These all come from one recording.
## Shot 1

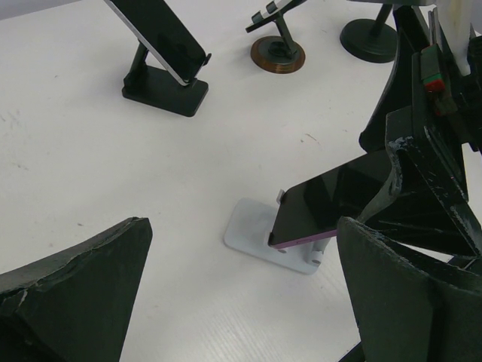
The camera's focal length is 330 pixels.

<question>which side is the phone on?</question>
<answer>left</answer>
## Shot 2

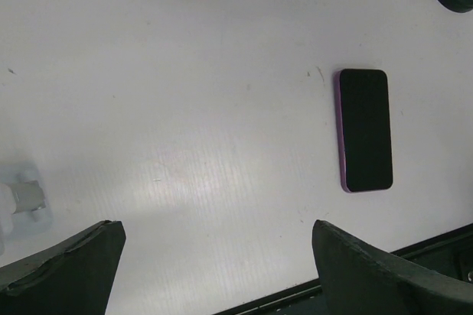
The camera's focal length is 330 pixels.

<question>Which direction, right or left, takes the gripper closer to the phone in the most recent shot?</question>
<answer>right</answer>
